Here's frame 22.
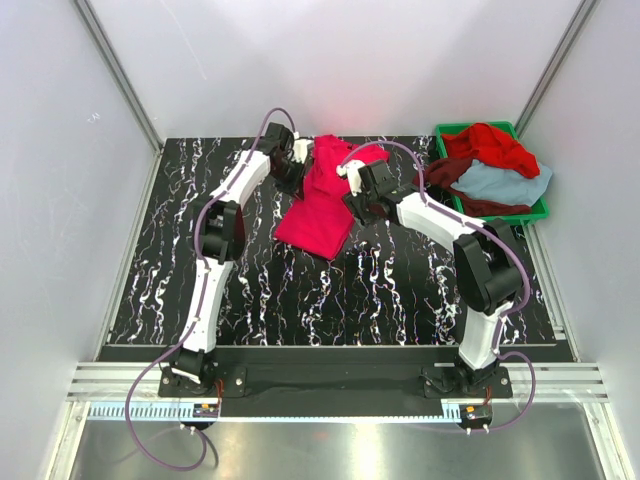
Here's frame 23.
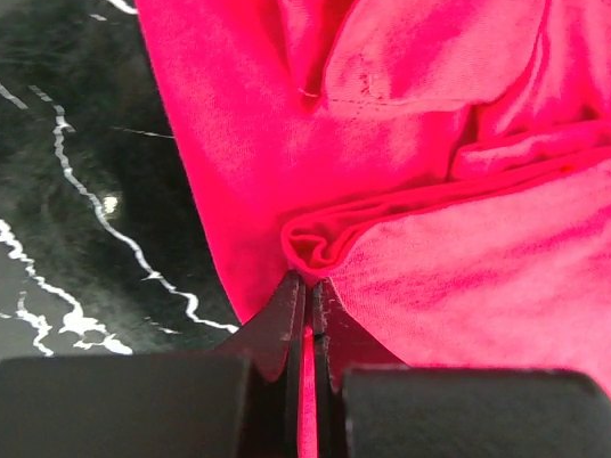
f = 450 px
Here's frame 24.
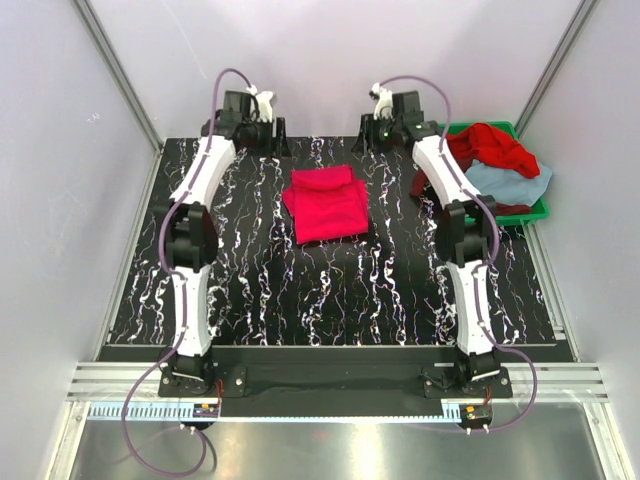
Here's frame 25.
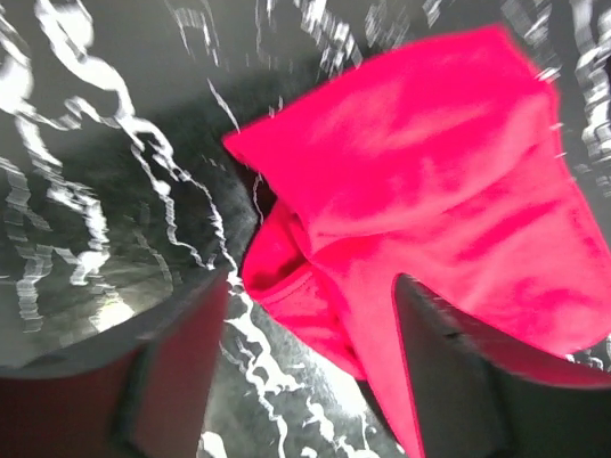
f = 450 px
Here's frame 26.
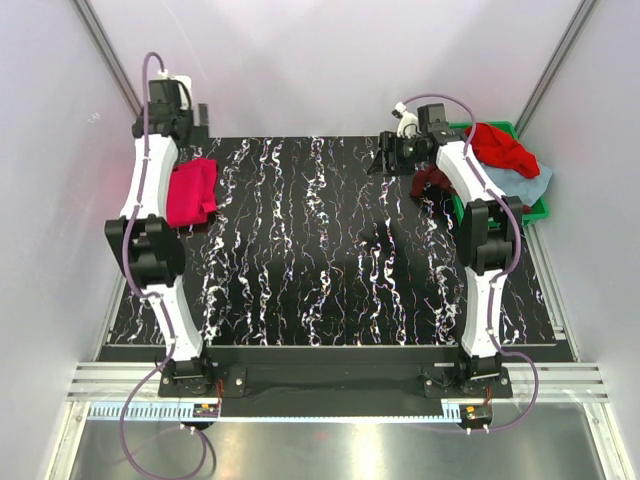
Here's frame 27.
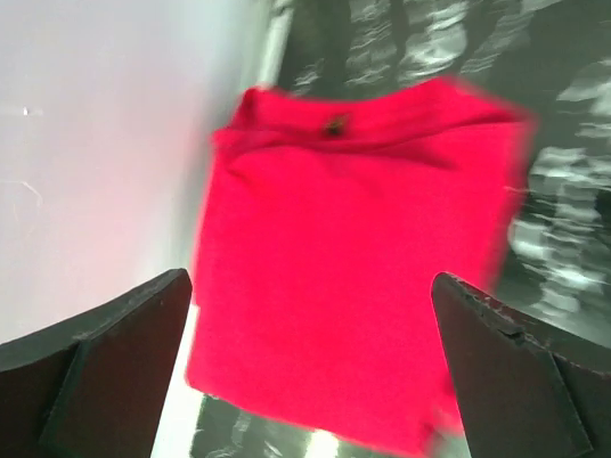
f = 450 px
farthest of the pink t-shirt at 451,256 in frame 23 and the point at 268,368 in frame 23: The pink t-shirt at 451,256 in frame 23.
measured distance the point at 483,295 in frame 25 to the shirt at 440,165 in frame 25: 0.11 m.
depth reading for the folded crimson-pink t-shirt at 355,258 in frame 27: 0.31 m.
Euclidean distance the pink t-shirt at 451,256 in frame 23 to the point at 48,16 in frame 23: 0.14 m.
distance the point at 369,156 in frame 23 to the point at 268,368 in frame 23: 0.09 m.
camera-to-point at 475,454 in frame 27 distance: 0.11 m.
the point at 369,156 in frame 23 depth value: 0.15 m.
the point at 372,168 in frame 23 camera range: 0.15 m.
